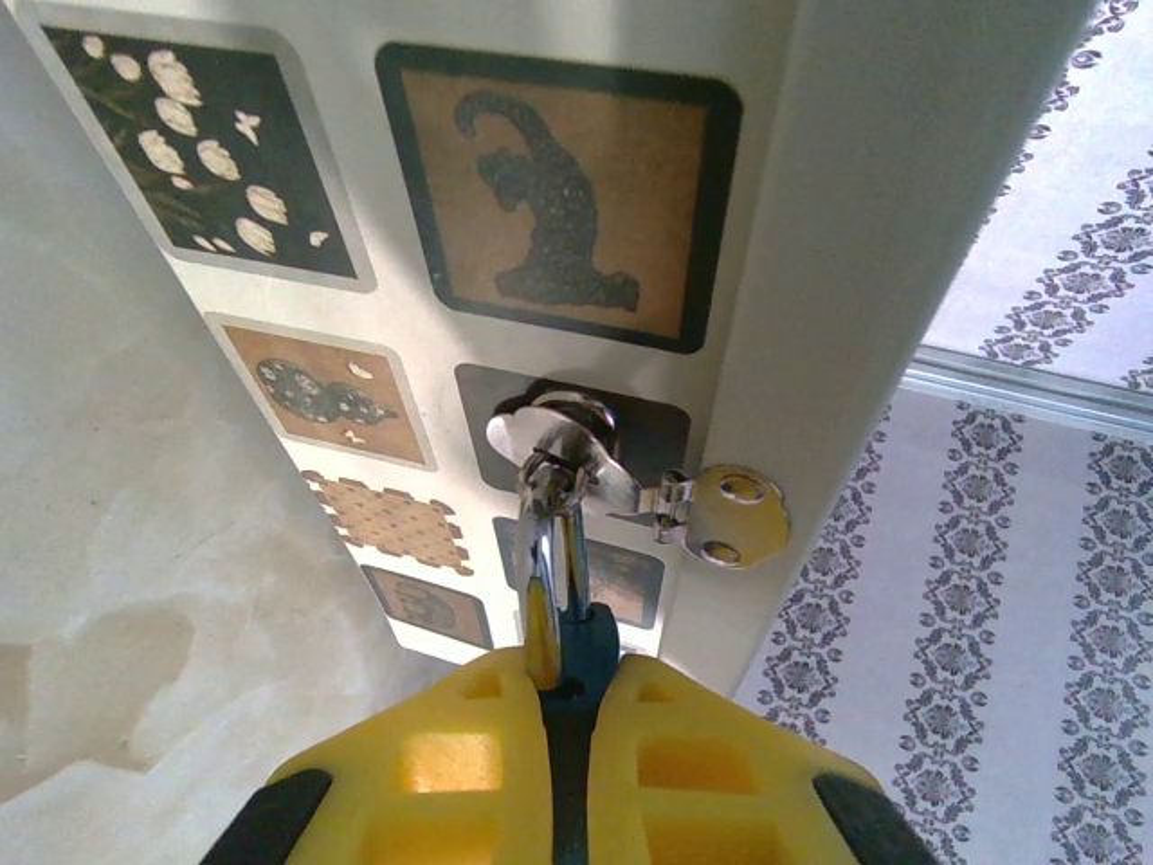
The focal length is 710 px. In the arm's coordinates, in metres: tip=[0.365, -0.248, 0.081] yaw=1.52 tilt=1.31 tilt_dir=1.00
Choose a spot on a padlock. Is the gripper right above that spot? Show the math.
Padlock: pixel (552, 541)
Going straight down, the gripper lands at: (154, 561)
Error right in the image ≈ 0.011 m
Error up in the image ≈ 0.022 m
Image right, in the arm's axes = (cos(yaw), sin(yaw)) = (cos(1.52), sin(1.52)) = (0.051, 0.999)
Image up, in the arm's axes = (-sin(yaw), cos(yaw)) = (-0.999, 0.051)
Move = error right × image right + error up × image up = 0.011 × (0.051, 0.999) + 0.022 × (-0.999, 0.051) = (-0.021, 0.012) m
Target = tip + move = (0.365, -0.248) + (-0.021, 0.012) = (0.344, -0.236) m
Length of the move = √((-0.021)² + 0.012²) = 0.024 m
Lined up (within 0.02 m)? 0.024 ≥ 0.02, so no
